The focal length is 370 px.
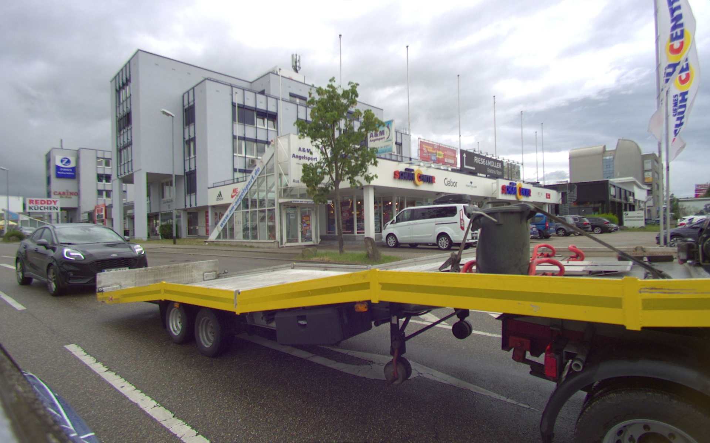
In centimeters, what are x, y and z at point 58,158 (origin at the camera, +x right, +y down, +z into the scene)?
(-5475, -1136, 6936)

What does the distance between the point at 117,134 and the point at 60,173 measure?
43526mm

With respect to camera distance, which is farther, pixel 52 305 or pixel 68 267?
pixel 68 267

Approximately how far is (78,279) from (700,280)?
931 centimetres

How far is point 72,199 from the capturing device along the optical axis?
233 feet

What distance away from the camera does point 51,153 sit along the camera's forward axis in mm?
70355

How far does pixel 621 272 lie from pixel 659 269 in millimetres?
195

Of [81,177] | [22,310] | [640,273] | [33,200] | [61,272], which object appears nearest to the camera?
[640,273]

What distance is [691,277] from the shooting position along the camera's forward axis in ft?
6.79

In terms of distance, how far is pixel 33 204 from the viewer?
50.8 meters

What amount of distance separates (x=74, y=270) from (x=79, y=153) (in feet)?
257

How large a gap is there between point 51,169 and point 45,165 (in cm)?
830

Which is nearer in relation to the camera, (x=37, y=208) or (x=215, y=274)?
(x=215, y=274)

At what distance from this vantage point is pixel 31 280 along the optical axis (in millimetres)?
9228

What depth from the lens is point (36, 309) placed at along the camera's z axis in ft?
21.5

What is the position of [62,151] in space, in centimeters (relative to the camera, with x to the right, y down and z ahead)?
(-5456, -1275, 7011)

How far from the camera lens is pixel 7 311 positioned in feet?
21.2

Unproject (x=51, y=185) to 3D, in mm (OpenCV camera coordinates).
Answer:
(-56636, -6441, 70138)

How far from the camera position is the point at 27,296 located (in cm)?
776

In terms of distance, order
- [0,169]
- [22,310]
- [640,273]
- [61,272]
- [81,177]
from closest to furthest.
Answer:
[640,273], [22,310], [61,272], [0,169], [81,177]

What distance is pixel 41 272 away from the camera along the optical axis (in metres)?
8.21

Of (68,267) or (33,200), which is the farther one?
(33,200)

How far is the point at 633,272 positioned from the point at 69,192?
88255mm
